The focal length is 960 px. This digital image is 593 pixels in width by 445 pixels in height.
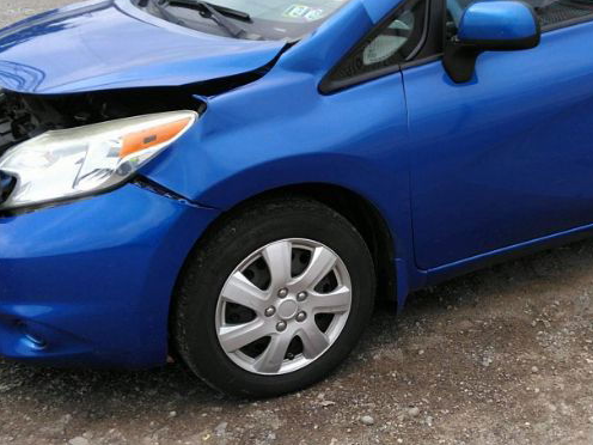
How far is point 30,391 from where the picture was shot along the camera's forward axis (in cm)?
358

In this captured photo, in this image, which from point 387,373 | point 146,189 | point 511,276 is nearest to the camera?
point 146,189

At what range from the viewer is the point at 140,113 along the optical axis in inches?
124

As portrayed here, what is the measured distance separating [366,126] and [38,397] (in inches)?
59.8

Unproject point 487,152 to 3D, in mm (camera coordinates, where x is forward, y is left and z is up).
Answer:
(3493, -706, 259)

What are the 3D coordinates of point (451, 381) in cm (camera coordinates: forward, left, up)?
(351, -57, -59)

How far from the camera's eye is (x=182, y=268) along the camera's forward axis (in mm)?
3142

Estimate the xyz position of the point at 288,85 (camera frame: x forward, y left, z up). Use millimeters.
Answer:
(3197, 23, 454)

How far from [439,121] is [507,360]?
976mm

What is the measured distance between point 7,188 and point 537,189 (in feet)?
6.28

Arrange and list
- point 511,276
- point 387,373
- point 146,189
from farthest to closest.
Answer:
point 511,276, point 387,373, point 146,189

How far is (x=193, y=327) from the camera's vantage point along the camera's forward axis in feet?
10.4

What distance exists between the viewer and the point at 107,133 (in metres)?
3.10

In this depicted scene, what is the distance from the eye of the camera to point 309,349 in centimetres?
340

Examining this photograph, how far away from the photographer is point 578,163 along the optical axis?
3.72m

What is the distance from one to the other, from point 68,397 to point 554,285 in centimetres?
211

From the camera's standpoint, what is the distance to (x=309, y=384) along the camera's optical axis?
3.45m

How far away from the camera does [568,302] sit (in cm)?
407

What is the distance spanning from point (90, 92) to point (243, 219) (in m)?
0.62

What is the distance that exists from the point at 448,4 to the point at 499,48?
26cm

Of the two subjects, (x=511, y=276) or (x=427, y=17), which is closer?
(x=427, y=17)

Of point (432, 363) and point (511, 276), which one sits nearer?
point (432, 363)

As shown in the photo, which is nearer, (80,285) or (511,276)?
(80,285)
